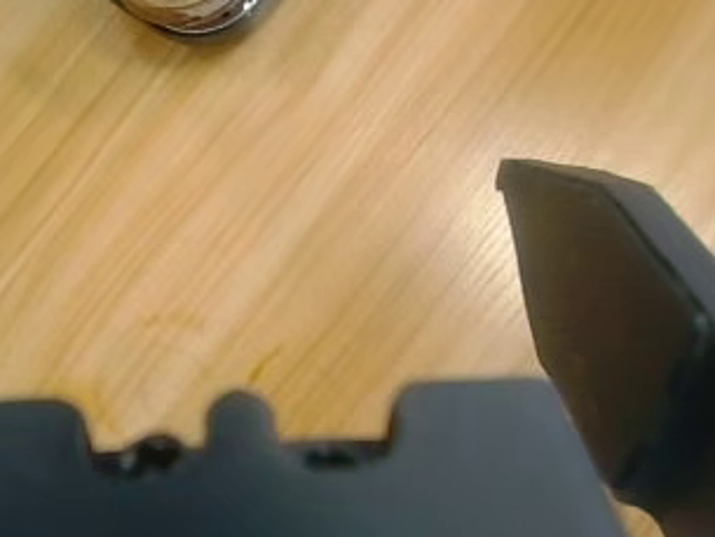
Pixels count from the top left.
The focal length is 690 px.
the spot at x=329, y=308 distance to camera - 28.8 cm
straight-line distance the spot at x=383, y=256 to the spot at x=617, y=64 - 12.7 cm
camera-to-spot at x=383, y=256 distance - 29.4 cm
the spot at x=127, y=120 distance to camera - 29.2 cm
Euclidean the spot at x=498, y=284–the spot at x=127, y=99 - 17.5 cm
